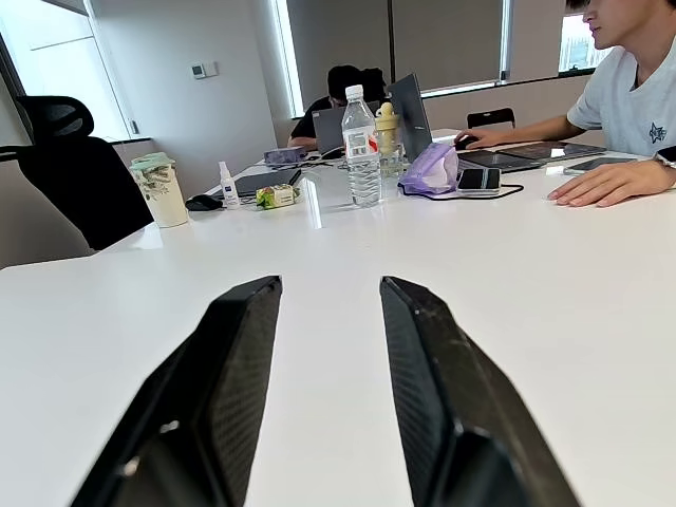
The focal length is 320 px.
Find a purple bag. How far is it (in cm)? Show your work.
Pixel: (430, 174)
Endpoints: (408, 167), (458, 170)
Size in the image = sqrt((458 - 408)^2 + (170 - 167)^2) = 50 px
Real size: about 10.0 cm
Depth = focal length * real size / size in the image = 320 * 10.0 / 50 = 64.0 cm
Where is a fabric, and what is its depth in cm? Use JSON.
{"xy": [635, 116], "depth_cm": 74.2}
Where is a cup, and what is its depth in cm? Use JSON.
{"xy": [153, 171], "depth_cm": 65.2}
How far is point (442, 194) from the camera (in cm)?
62.6
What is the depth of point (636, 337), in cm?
23.1
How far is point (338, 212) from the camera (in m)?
0.63
